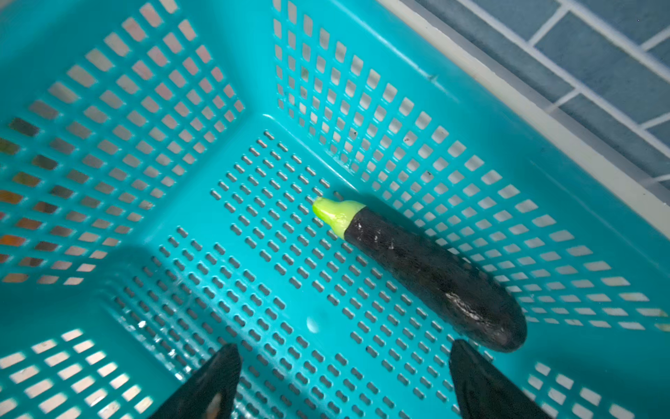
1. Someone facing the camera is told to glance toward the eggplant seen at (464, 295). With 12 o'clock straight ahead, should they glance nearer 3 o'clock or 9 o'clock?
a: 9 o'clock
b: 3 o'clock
a
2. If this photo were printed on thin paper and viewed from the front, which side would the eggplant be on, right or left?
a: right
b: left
a
